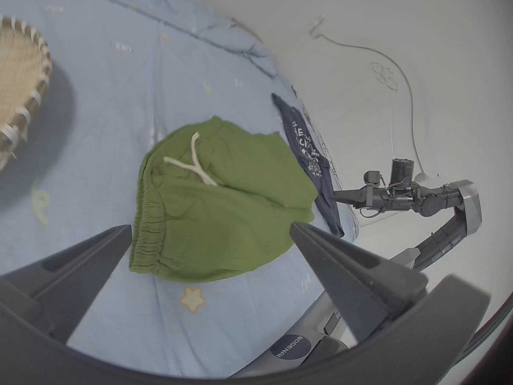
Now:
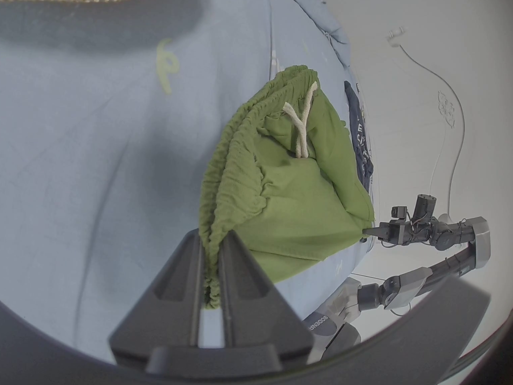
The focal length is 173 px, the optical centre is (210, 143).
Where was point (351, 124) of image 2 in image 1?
[287, 133]
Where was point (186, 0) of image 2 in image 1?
[50, 125]
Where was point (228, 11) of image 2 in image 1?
[94, 111]
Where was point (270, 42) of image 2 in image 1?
[149, 115]
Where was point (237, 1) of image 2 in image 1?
[108, 90]
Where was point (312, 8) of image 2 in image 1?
[219, 38]
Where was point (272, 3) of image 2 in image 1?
[159, 62]
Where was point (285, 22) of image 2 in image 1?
[177, 75]
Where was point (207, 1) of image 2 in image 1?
[71, 114]
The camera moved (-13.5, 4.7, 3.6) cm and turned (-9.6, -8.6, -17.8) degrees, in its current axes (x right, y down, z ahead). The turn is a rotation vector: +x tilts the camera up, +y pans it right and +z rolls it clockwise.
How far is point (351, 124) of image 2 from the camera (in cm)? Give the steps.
Same point in image 1: (287, 133)
Lens distortion: too large to triangulate
Estimated depth ≈ 54.0 cm
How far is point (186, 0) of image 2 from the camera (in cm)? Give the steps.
Same point in image 1: (50, 125)
Lens distortion: too large to triangulate
Estimated depth ≈ 15.9 cm
